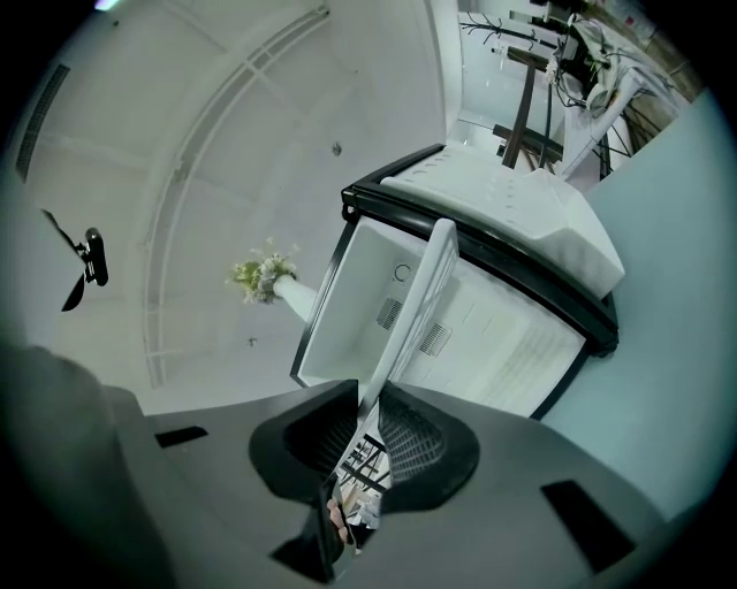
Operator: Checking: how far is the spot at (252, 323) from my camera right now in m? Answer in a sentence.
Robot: As far as I can tell, the spot at (252, 323) is 2.65 metres from the camera.
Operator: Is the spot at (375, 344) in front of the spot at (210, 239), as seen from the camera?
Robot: yes
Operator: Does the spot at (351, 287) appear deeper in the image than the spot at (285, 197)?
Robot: no
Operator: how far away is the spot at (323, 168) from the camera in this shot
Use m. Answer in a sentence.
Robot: As far as I can tell, the spot at (323, 168) is 2.24 metres from the camera.
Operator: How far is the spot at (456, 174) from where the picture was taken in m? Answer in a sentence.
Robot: In this image, the depth of the spot at (456, 174) is roughly 0.28 metres.
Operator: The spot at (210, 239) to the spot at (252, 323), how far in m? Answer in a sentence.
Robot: The spot at (210, 239) and the spot at (252, 323) sit about 1.55 metres from each other.
